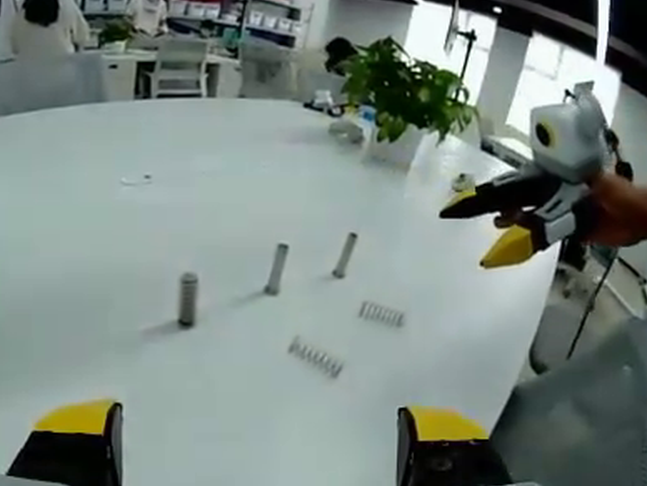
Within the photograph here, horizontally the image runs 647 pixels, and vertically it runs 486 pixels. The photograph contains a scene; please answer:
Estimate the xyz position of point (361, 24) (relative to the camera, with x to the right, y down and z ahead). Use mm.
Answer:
(901, -4284, 5995)

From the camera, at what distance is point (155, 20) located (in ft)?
11.010

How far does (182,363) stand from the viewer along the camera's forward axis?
26.4 centimetres

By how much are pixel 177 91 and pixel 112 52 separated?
82.0cm

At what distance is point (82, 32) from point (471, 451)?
2.755 metres

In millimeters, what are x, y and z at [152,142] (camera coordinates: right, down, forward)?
(-356, -216, 662)

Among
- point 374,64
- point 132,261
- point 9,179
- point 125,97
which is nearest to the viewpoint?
point 132,261

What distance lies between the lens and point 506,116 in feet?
15.197

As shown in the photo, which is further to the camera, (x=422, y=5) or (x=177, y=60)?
(x=422, y=5)

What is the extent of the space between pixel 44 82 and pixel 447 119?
4.081 feet

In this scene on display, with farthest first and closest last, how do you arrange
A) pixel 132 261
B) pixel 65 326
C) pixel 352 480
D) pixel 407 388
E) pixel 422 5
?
1. pixel 422 5
2. pixel 132 261
3. pixel 407 388
4. pixel 65 326
5. pixel 352 480

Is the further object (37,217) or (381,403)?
(37,217)

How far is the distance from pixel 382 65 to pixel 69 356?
0.872 metres

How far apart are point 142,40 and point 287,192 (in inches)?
130.57

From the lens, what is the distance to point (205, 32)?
174.46 inches

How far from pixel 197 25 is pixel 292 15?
1.915m

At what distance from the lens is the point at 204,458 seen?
0.202m

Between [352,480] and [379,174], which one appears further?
[379,174]

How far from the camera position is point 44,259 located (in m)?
0.299

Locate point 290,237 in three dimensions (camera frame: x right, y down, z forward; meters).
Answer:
(-0.045, -0.007, 0.481)

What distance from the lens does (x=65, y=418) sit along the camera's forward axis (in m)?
0.068

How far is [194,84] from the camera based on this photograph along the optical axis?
2756 mm

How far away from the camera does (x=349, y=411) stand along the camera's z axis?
10.75 inches
